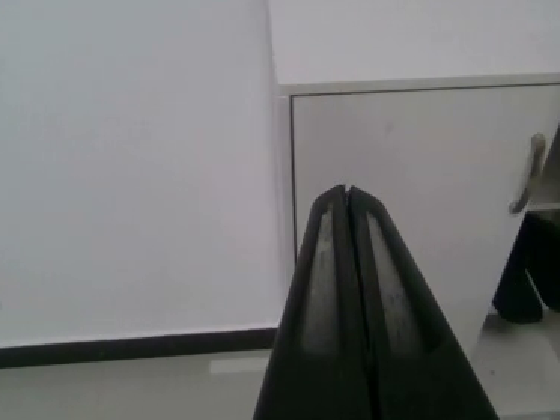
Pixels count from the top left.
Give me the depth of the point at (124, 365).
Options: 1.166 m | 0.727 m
1.166 m
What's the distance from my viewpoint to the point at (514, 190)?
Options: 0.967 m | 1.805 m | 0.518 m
0.518 m
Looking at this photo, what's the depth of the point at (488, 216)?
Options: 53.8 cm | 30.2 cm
53.8 cm
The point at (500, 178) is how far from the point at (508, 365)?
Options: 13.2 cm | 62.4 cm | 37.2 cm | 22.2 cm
62.4 cm
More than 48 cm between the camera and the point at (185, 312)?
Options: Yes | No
Yes
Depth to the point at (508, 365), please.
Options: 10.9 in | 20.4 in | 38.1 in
38.1 in
